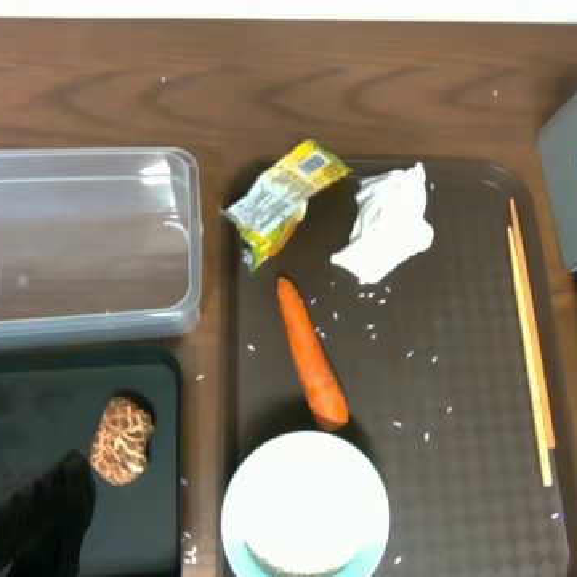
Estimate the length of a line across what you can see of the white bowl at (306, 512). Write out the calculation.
Actual span ~ 11.8 cm
Edges: (223, 504), (388, 504)
Apparent span = 388 - 223 = 165 px
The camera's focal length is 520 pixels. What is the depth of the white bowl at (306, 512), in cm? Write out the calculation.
Distance = focal length * actual span / apparent span = 520 * 11.8 / 165 = 37.2 cm
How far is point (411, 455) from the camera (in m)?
0.436
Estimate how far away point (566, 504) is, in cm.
43.9
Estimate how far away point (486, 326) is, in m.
0.480
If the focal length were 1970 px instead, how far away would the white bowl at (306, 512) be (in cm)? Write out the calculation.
Distance = focal length * actual span / apparent span = 1970 * 11.8 / 165 = 140.9 cm
